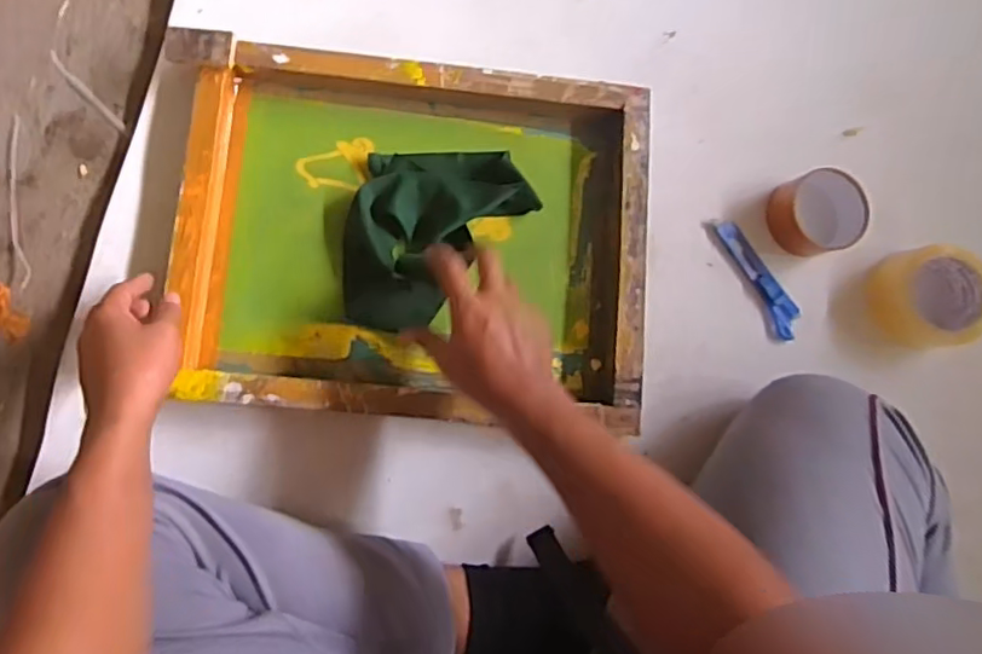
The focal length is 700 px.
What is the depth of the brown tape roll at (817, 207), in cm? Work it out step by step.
Edge pixels: (764, 212), (870, 212)
True size ≈ 11.3 cm
Apparent size = 870 − 764 = 106 px
Depth = focal length × true size ÷ apparent size = 700 × 11.3 ÷ 106 = 74.6 cm
